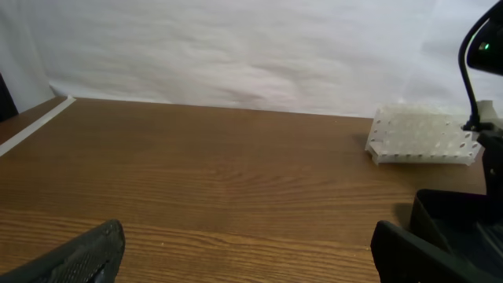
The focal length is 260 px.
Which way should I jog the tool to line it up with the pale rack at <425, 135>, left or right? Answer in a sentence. For the pale rack at <425, 135>, it's right.
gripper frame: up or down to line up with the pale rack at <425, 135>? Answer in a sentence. The gripper should go down.
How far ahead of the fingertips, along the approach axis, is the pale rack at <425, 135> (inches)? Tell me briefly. The pale rack at <425, 135>: 13.0 in.
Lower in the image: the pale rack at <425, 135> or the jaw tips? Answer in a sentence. In the image, the jaw tips appear lower than the pale rack at <425, 135>.
